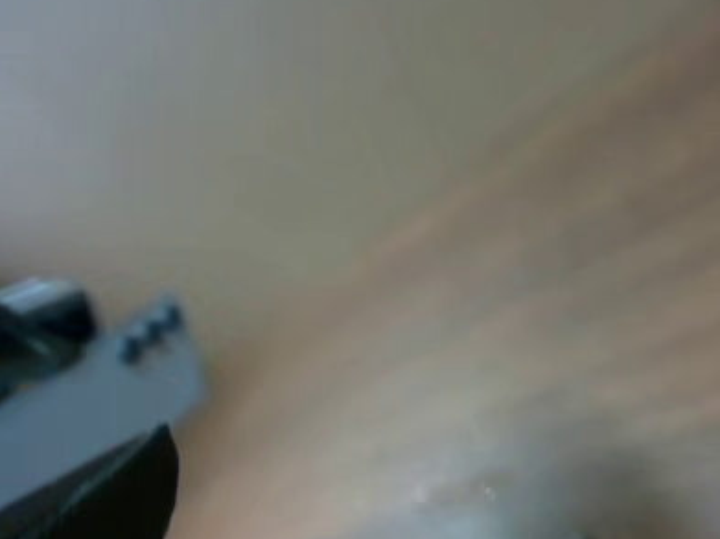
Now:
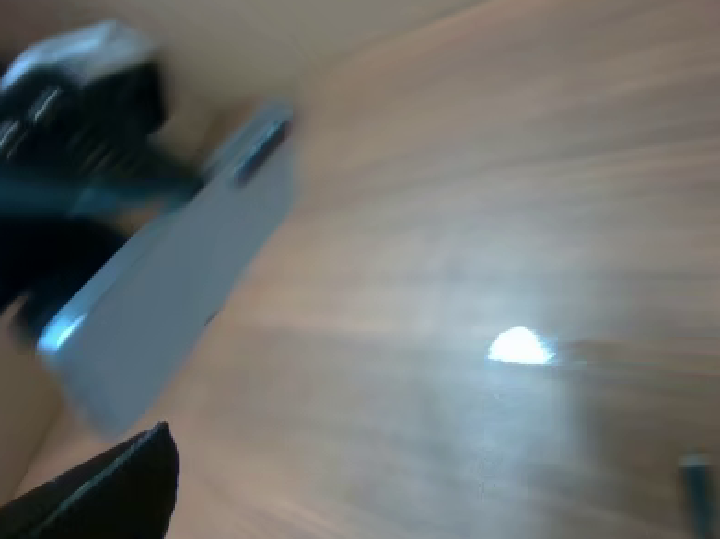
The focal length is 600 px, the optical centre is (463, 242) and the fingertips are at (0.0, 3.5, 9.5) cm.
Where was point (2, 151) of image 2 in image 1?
out of view
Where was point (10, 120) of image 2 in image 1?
out of view
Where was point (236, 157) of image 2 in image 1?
[122, 335]
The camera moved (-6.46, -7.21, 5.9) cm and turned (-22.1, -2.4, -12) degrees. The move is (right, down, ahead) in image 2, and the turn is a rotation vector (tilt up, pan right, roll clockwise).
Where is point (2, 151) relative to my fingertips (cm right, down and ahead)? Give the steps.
Match in image 1: out of view, so can't triangulate
Depth by eye: about 19.7 cm
Right of the camera: about -15.4 cm
Down from the camera: about -3.0 cm
Offset = (right, down, depth) - fingertips = (-15.4, -3.0, 19.7) - (0.0, 3.5, 9.5) = (-15.4, -6.5, 10.2) cm
Between the fingers? no
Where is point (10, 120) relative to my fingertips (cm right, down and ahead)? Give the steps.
Match in image 1: out of view, so can't triangulate
Depth by eye: about 20.3 cm
Right of the camera: about -15.6 cm
Down from the camera: about -4.2 cm
Offset = (right, down, depth) - fingertips = (-15.6, -4.2, 20.3) - (0.0, 3.5, 9.5) = (-15.6, -7.7, 10.8) cm
Between the fingers? no
